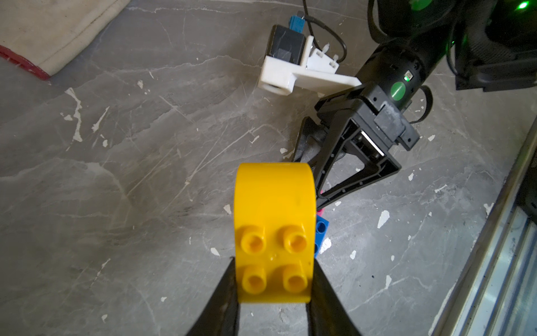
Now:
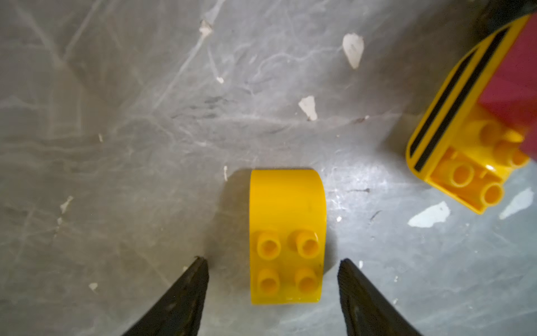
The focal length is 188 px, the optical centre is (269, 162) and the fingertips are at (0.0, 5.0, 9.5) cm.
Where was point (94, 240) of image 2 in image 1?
[114, 284]
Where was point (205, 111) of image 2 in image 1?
[183, 213]
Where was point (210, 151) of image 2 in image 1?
[183, 230]
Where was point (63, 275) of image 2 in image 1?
[88, 310]
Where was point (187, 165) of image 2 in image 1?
[171, 237]
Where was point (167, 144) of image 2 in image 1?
[164, 228]
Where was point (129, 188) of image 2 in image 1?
[141, 251]
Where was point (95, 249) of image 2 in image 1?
[113, 289]
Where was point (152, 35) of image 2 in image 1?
[166, 185]
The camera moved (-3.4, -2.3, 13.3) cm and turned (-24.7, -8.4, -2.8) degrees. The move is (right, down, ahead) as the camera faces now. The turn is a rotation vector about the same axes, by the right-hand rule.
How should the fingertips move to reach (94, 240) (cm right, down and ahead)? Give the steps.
Same point in image 1: (114, 284)
Lens distortion: small
With the camera's turn undone = (114, 284) rotated by (24.7, 8.4, 2.8) degrees = (170, 178)
Parallax in x = 170 - 94 = 76 px
Pixels from centre = 170 - 269 = -99 px
Depth = (focal length × move right - pixels from centre × move ahead) / parallax = (188 × (-3.4) - (-99) × 13.3) / 76 = (-639.2 - (-1316.7)) / 76 = 677.5 / 76 = 8.9 cm
Right of the camera ≈ -8.3 cm
Down from the camera ≈ 3.5 cm
From the fingertips = (right, down, depth) - fingertips = (-8.3, 3.5, 8.9) - (0.0, 5.0, 9.5) = (-8.3, -1.5, -0.6) cm
Between the fingers? no
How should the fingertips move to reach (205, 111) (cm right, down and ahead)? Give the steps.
Same point in image 1: (183, 213)
Lens distortion: small, but non-square pixels can throw off triangulation
Depth by eye ≈ 8.5 cm
Right of the camera ≈ -2.9 cm
Down from the camera ≈ -2.1 cm
From the fingertips = (right, down, depth) - fingertips = (-2.9, -2.1, 8.5) - (0.0, 5.0, 9.5) = (-2.9, -7.1, -1.0) cm
Between the fingers? no
